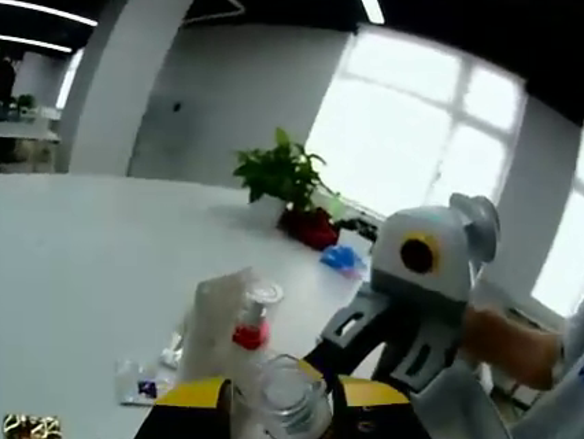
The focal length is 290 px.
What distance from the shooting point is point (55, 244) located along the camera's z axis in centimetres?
41.9

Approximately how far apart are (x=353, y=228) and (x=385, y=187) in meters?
0.961

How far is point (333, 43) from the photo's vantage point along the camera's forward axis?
7.593ft

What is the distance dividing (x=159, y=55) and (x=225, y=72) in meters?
0.705

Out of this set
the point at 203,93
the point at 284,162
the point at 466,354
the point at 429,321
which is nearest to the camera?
the point at 429,321

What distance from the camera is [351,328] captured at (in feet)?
0.600

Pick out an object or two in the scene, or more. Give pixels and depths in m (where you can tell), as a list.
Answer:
- potted green plant (284, 179): 1.022 m
- pale translucent tube (217, 323): 0.174 m
- small clear glass jar (295, 402)
- white tabletop (25, 288): 0.279 m
- red band (251, 335)

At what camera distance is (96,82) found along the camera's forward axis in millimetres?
1884

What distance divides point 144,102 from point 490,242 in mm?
2977

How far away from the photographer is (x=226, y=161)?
2.752m

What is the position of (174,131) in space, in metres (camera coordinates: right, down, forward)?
(-1.251, -0.996, 2.893)

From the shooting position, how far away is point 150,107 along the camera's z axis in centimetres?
296.4

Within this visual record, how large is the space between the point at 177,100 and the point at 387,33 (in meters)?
2.249

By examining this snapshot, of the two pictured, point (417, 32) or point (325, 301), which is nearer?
point (325, 301)

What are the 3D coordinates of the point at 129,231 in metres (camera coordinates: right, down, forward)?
(-0.384, 0.019, 0.613)

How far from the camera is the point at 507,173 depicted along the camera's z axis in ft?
5.982

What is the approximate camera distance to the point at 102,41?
1788 mm

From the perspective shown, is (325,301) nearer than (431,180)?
Yes
